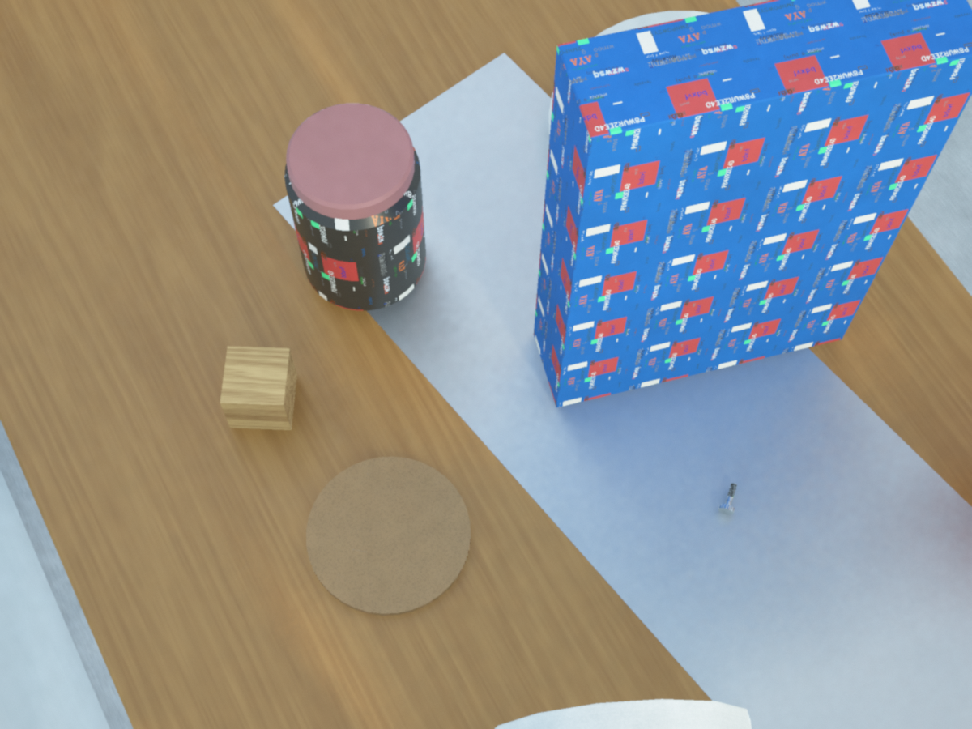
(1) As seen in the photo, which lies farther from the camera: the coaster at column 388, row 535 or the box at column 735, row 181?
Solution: The coaster.
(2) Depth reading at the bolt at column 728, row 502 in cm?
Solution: Approx. 84.1 centimetres.
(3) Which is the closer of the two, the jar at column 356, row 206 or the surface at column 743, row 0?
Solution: The jar at column 356, row 206.
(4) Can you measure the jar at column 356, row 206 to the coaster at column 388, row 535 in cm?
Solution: Approx. 20.0 centimetres.
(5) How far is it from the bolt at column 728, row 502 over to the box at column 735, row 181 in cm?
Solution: Approx. 24.1 centimetres.
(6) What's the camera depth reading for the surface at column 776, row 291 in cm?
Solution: Approx. 80.4 centimetres.
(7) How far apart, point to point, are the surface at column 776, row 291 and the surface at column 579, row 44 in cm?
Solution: Approx. 23.8 centimetres.
